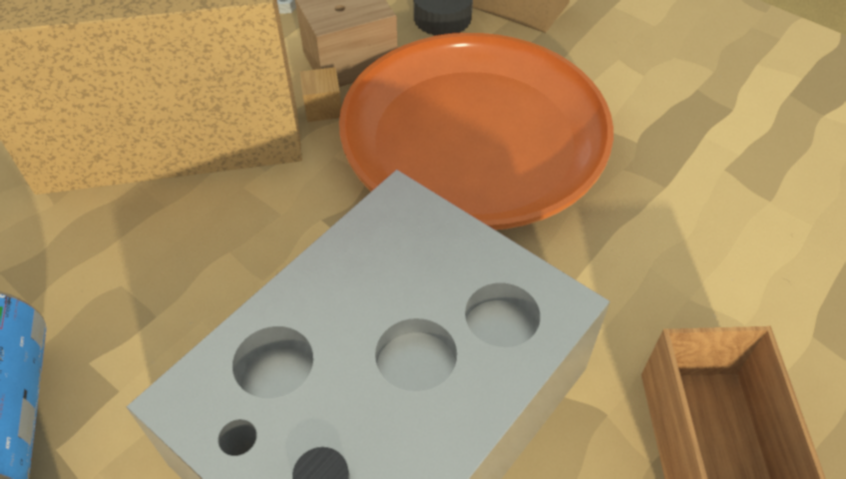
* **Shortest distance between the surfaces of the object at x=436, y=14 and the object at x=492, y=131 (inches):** 1.1 inches
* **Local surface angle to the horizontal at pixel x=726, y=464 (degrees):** 0°
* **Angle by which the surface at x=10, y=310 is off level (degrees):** 53°
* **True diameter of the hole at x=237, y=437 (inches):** 0.7 inches
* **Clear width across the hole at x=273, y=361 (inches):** 1.6 inches
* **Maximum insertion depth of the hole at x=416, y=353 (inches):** 0.6 inches
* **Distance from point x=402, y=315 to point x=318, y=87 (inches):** 9.7 inches
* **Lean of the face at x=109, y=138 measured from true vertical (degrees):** 0°
